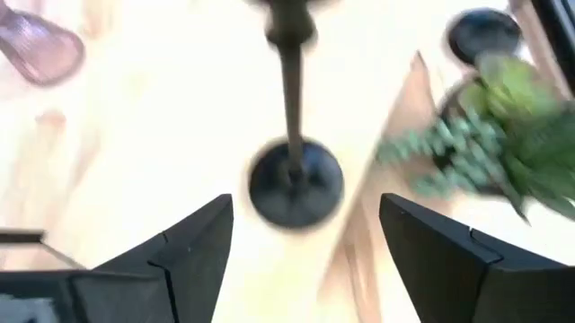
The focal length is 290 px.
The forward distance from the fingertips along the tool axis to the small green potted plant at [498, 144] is 9 centimeters.
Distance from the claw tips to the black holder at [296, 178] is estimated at 9 centimeters.
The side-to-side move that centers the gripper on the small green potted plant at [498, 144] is 13 centimeters right.
